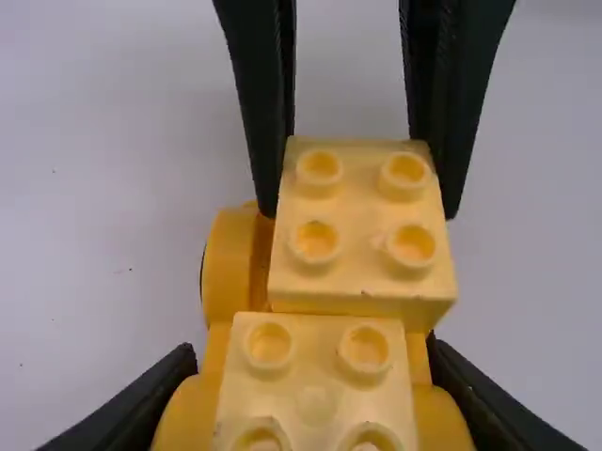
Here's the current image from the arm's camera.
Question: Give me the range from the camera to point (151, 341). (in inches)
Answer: 4.1 inches

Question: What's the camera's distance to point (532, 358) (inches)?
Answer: 4.0 inches

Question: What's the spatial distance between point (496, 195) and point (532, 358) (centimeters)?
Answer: 6.2 centimeters

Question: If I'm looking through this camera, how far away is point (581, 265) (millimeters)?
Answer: 120 millimeters

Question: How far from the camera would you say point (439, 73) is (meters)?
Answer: 0.073 meters

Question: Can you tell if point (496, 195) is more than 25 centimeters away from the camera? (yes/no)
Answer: no

